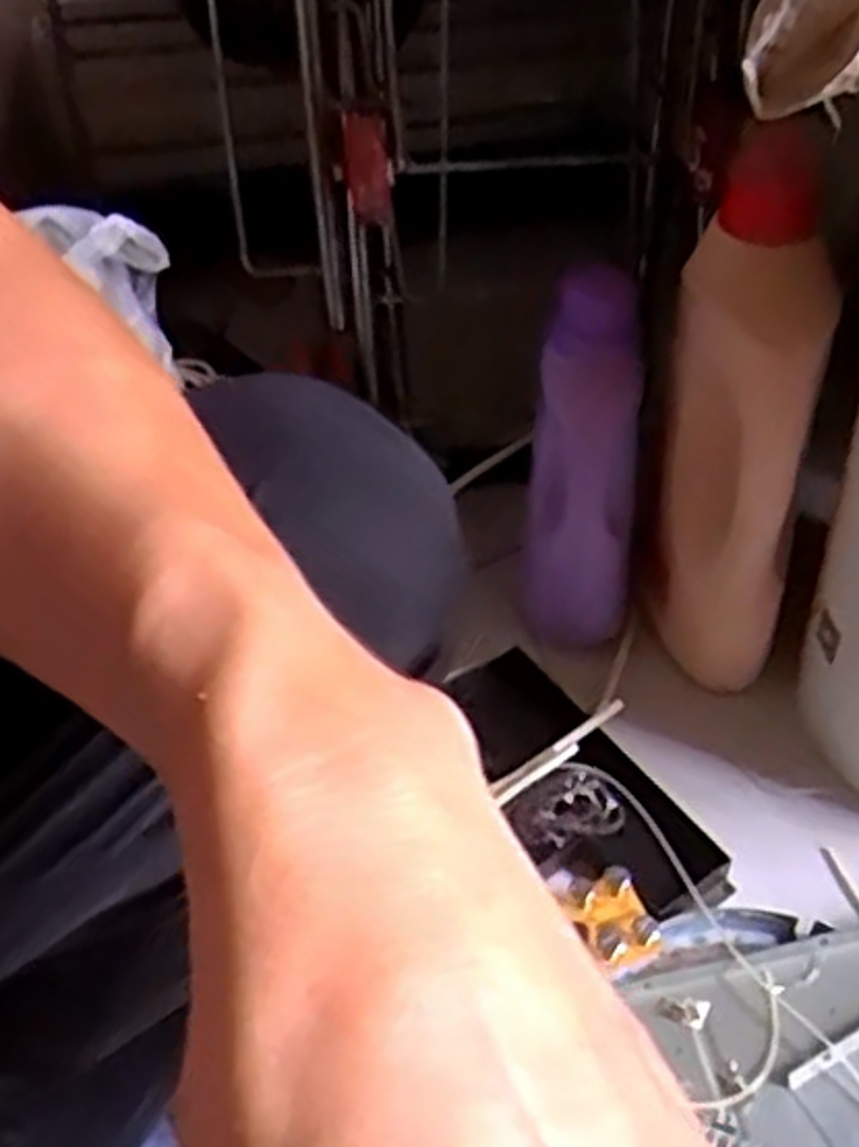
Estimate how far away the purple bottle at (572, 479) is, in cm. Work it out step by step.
Opposite edges: (599, 262), (572, 648)
Physical size ≈ 27.0 cm
Size in pixels = √((599 - 572)² + (648 - 262)²) = 387 px
Focal length ≈ 1170 px
Depth = focal length × physical size / size in pixels = 1170 × 27.0 / 387 = 81.6 cm
